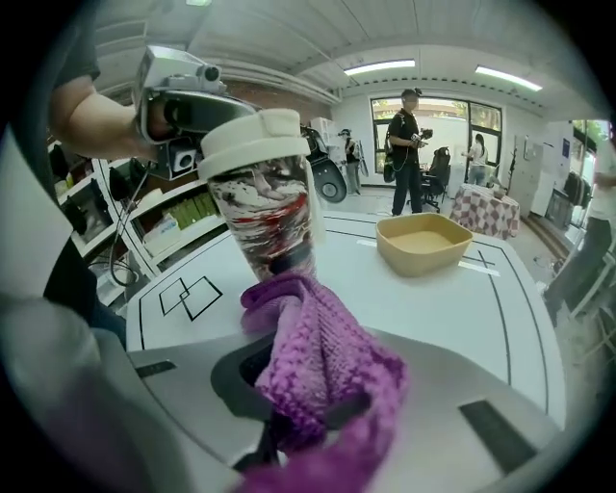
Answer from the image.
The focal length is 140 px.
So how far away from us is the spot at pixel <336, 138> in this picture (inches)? 137.4 in
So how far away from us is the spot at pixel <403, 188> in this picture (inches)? 65.5 in
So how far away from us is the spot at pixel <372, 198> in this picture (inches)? 129.8 in
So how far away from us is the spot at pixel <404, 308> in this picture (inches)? 6.5 in
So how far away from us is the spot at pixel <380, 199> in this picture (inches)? 124.7 in
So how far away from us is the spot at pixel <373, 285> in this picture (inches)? 8.1 in
